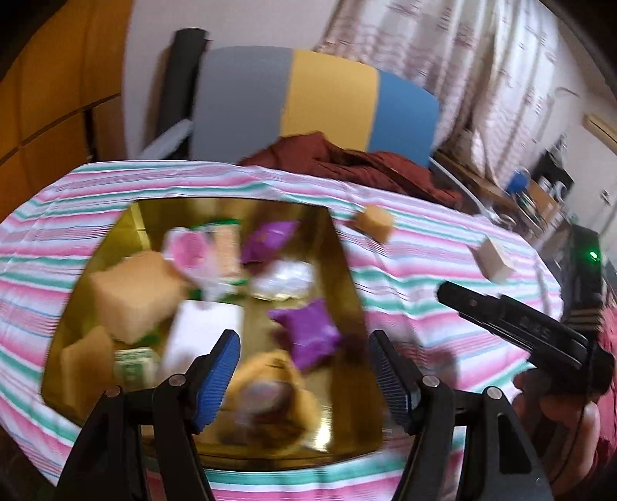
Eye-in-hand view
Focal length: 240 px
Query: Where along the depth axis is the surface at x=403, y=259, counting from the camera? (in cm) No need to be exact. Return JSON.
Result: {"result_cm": 34}
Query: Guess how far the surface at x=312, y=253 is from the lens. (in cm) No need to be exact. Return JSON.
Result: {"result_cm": 31}
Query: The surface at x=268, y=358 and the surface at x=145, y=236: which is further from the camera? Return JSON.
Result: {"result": "surface at x=145, y=236"}
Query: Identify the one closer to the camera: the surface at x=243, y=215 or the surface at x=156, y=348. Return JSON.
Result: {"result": "surface at x=156, y=348"}
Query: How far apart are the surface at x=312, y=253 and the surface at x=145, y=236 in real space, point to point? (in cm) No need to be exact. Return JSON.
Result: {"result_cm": 24}
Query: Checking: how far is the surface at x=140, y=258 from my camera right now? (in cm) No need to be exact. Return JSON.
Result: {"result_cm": 17}
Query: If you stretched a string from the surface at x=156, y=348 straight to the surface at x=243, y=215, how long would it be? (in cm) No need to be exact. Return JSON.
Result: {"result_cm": 19}
